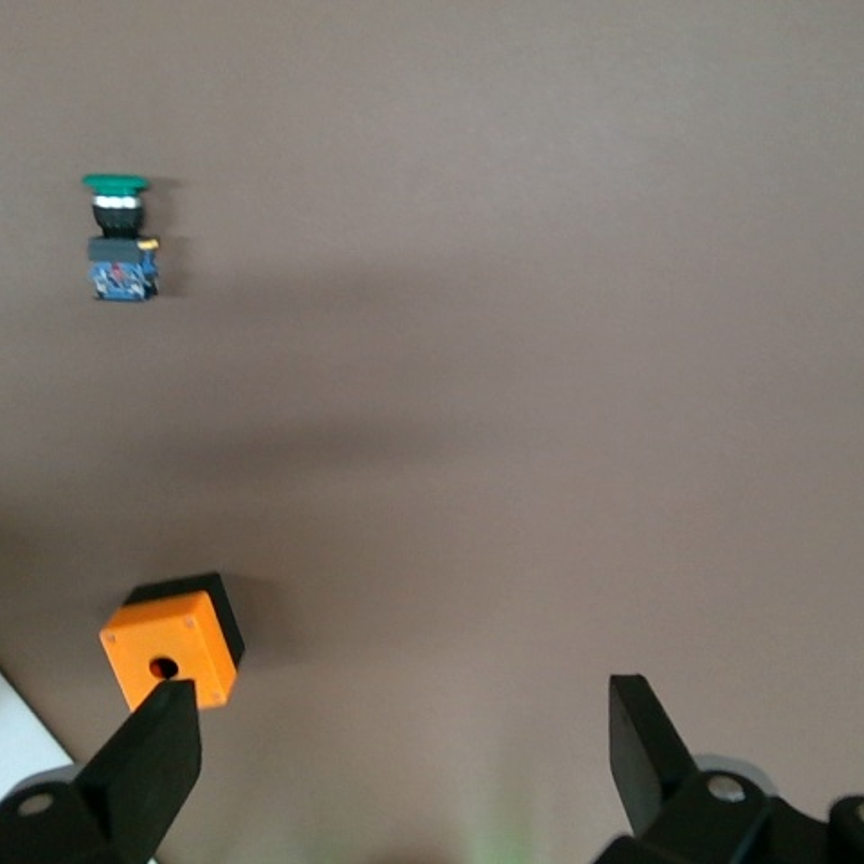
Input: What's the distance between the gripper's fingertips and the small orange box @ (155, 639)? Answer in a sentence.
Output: The gap between the jaw tips and the small orange box is about 39.9 centimetres.
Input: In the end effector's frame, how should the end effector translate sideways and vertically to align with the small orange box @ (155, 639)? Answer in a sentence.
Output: The in-plane displacement from the gripper axis to the small orange box @ (155, 639) amounts to 19.8 centimetres to the left and 12.5 centimetres down.
